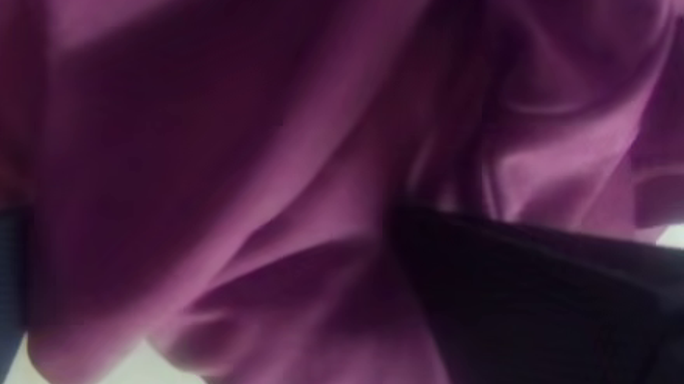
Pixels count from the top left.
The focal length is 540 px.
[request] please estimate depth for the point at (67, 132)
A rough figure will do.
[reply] Approx. 78mm
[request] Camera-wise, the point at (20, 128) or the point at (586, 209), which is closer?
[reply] The point at (20, 128)
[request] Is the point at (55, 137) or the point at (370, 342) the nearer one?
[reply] The point at (55, 137)
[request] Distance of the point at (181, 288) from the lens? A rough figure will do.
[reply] Approx. 78mm
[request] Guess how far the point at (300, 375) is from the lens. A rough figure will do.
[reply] Approx. 96mm
